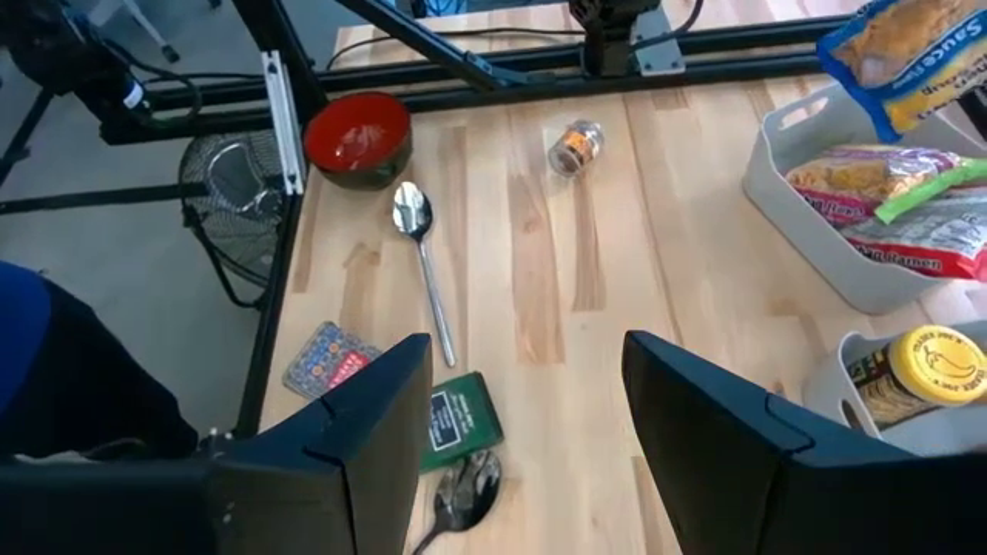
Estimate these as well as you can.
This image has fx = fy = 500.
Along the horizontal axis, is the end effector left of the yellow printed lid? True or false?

True.

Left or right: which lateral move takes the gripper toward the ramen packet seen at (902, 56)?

Right.

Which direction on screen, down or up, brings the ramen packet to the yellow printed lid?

Down.

